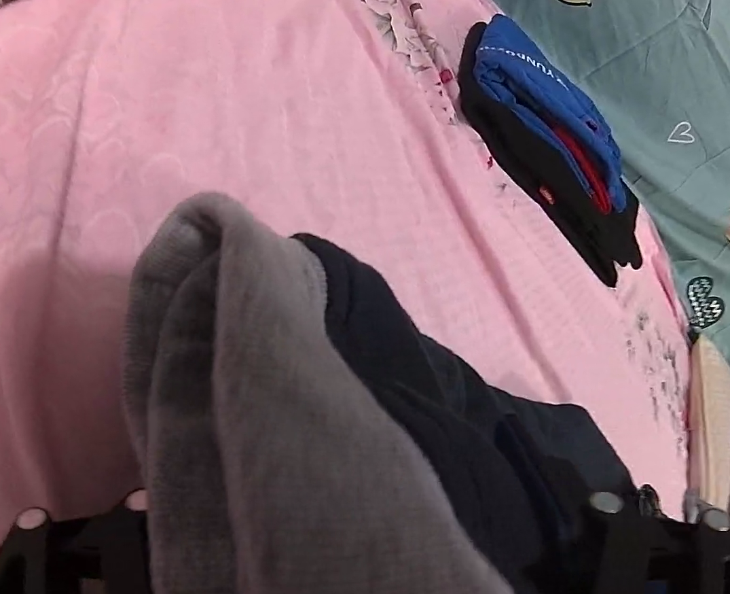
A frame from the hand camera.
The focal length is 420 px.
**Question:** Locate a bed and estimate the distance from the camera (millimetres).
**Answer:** x=33, y=182, 104 millimetres

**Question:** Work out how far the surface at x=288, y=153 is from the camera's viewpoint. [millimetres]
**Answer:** about 189 millimetres

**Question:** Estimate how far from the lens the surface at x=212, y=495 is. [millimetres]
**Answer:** about 67 millimetres

